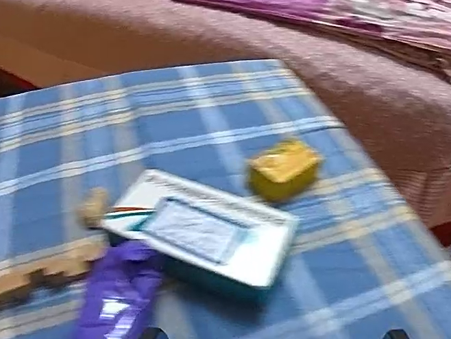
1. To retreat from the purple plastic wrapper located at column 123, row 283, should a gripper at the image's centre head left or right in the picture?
Right.
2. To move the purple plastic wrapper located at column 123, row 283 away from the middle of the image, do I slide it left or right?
Left.
